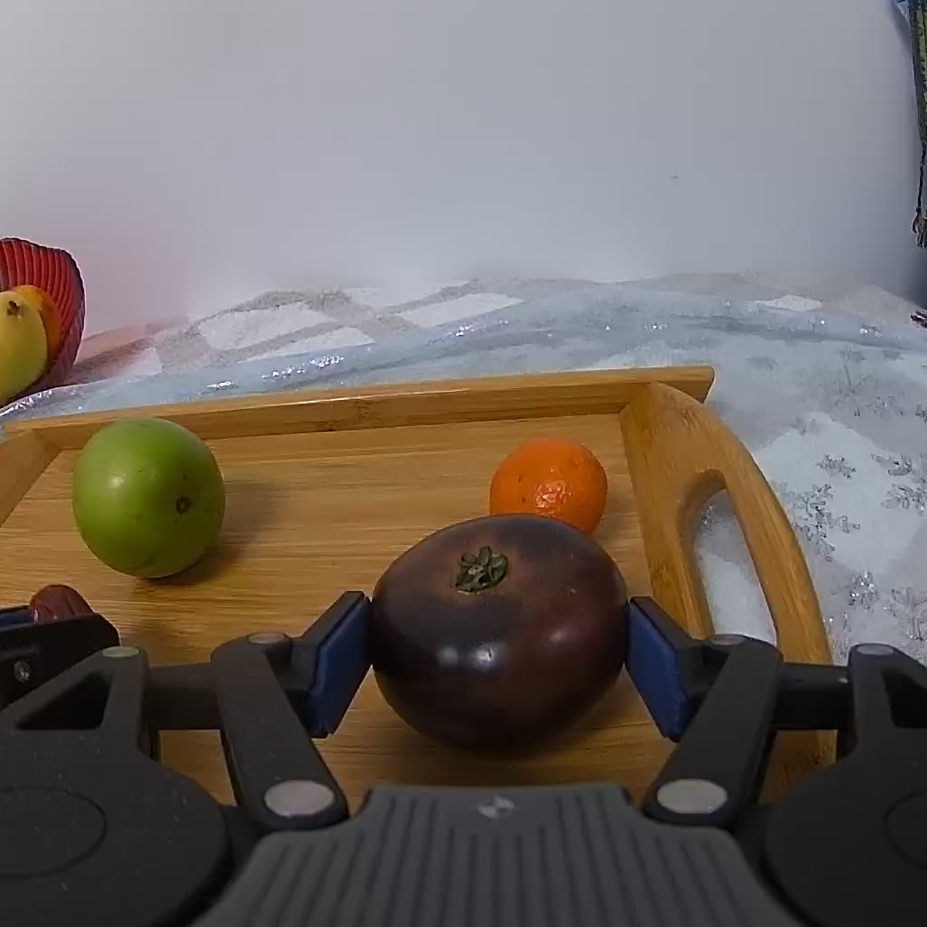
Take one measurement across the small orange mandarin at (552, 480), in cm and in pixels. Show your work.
Actual span ≈ 3.8 cm
Edge pixels: (495, 469), (608, 492)
Apparent span = √((608 − 495)² + (492 − 469)²) = 115 px
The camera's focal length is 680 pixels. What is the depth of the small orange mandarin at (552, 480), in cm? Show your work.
Distance from the camera = focal length × actual span / apparent span = 680 × 3.8 / 115 = 22.5 cm
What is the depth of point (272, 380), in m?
0.372
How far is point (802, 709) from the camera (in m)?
0.086
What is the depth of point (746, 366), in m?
0.354
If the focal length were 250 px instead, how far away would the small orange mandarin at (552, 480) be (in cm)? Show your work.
Distance from the camera = focal length × actual span / apparent span = 250 × 3.8 / 115 = 8.3 cm
